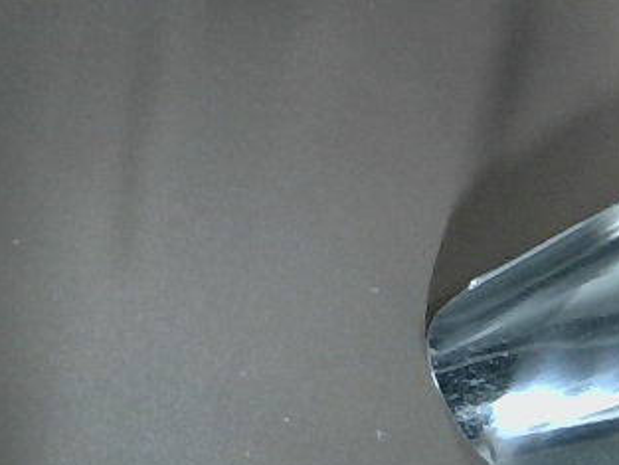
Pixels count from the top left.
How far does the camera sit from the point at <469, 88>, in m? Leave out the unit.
0.247
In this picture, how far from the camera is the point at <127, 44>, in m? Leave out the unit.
0.233
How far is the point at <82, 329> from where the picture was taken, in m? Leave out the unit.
0.246
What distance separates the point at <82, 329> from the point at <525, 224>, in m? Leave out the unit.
0.125
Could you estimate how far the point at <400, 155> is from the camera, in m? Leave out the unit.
0.249
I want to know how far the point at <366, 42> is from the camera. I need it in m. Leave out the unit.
0.241
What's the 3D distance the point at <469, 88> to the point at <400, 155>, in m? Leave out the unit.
0.026
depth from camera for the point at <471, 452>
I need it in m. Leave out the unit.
0.268
